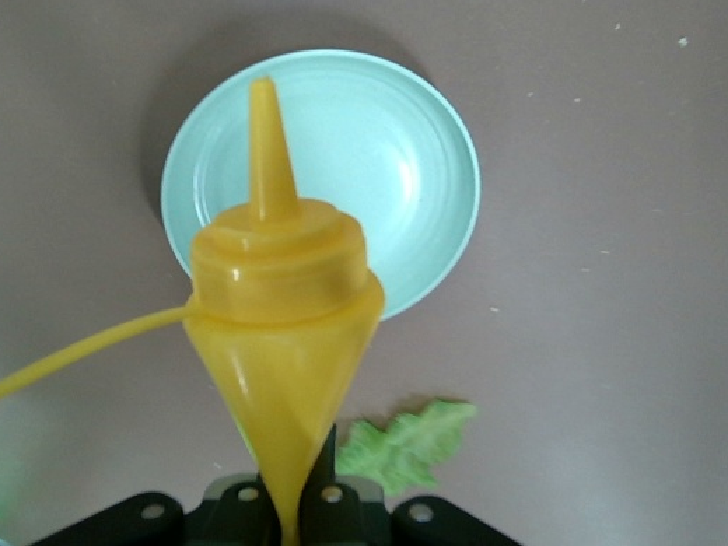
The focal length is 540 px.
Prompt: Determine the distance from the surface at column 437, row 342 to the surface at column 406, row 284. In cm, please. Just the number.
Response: 8.4

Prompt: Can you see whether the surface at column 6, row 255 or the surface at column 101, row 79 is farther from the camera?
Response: surface at column 6, row 255

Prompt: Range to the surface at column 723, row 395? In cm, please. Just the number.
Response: 55.4

